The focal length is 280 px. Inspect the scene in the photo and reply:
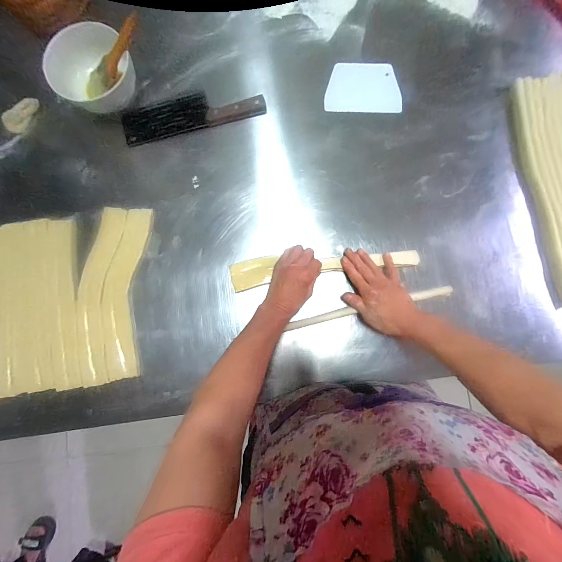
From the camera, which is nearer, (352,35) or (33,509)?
(352,35)

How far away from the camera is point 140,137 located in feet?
1.874

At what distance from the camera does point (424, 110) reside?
0.558m

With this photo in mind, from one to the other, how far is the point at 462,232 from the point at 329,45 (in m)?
0.471

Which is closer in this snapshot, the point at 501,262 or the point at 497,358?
the point at 497,358

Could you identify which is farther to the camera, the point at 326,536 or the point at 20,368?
the point at 20,368

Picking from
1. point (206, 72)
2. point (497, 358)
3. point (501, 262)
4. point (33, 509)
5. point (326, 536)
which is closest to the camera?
point (326, 536)

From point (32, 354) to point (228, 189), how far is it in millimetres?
489

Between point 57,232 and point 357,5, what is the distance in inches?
30.45

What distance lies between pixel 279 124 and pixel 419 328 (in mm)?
457

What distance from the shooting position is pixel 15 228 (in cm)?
55.1

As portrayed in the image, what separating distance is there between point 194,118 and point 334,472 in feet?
2.057

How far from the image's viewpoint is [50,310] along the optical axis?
1.779ft

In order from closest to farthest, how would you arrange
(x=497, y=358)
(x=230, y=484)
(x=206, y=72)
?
(x=230, y=484)
(x=497, y=358)
(x=206, y=72)

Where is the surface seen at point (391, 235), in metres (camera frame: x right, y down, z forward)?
(0.213, -0.087, 0.547)

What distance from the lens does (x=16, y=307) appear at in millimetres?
548

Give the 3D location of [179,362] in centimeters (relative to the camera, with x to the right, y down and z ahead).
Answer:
(-18.6, 15.0, 51.8)

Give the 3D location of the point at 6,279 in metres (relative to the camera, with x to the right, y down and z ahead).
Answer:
(-0.535, -0.003, 0.552)

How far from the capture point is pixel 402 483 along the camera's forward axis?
19.4 cm

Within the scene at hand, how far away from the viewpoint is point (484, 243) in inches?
21.20

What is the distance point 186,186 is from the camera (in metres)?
0.560

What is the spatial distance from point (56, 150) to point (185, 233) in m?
0.367

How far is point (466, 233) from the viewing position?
545 mm
